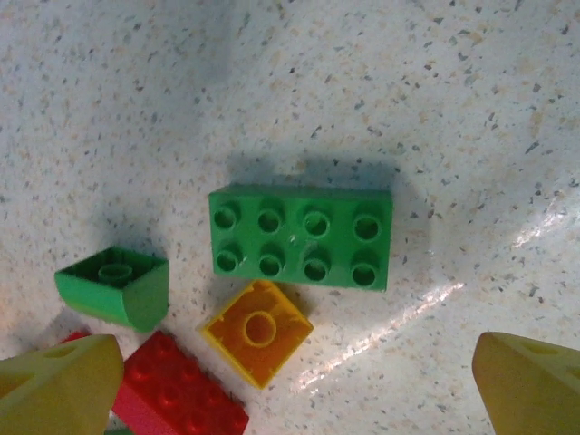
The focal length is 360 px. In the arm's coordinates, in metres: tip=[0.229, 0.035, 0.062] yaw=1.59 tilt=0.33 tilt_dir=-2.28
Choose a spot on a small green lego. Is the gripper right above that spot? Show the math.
Small green lego: at (116, 285)
Going straight down, the gripper lands at: (328, 276)
Error right in the picture ~ -0.083 m
Error up in the picture ~ -0.003 m
Picture right, in the arm's axes = (cos(yaw), sin(yaw)) = (cos(1.59), sin(1.59)) = (-0.019, 1.000)
Picture up, in the arm's axes = (-sin(yaw), cos(yaw)) = (-1.000, -0.019)
Move = error right * picture right + error up * picture up = -0.083 * (-0.019, 1.000) + (-0.003) * (-1.000, -0.019) = (0.005, -0.083) m
New position = tip + move = (0.229, 0.035) + (0.005, -0.083) = (0.234, -0.048) m
Distance to move = sqrt(0.005**2 + (-0.083)**2) = 0.083 m
Lined up (within 0.02 m)? 0.083 >= 0.02, so no
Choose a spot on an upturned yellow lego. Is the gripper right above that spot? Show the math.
Upturned yellow lego: at (256, 331)
Going straight down, the gripper lands at: (328, 276)
Error right in the picture ~ -0.024 m
Error up in the picture ~ -0.019 m
Picture right, in the arm's axes = (cos(yaw), sin(yaw)) = (cos(1.59), sin(1.59)) = (-0.019, 1.000)
Picture up, in the arm's axes = (-sin(yaw), cos(yaw)) = (-1.000, -0.019)
Move = error right * picture right + error up * picture up = -0.024 * (-0.019, 1.000) + (-0.019) * (-1.000, -0.019) = (0.019, -0.024) m
New position = tip + move = (0.229, 0.035) + (0.019, -0.024) = (0.248, 0.011) m
Distance to move = sqrt(0.019**2 + (-0.024)**2) = 0.031 m
Lined up (within 0.02 m)? 0.031 >= 0.02, so no
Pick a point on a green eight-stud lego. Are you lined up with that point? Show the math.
Green eight-stud lego: at (304, 236)
Going straight down, the gripper lands at: (328, 276)
Error right in the picture ~ -0.005 m
Error up in the picture ~ 0.022 m
Picture right, in the arm's axes = (cos(yaw), sin(yaw)) = (cos(1.59), sin(1.59)) = (-0.019, 1.000)
Picture up, in the arm's axes = (-sin(yaw), cos(yaw)) = (-1.000, -0.019)
Move = error right * picture right + error up * picture up = -0.005 * (-0.019, 1.000) + 0.022 * (-1.000, -0.019) = (-0.022, -0.005) m
New position = tip + move = (0.229, 0.035) + (-0.022, -0.005) = (0.207, 0.030) m
Distance to move = sqrt((-0.022)**2 + (-0.005)**2) = 0.023 m
Lined up (within 0.02 m)? 0.023 >= 0.02, so no
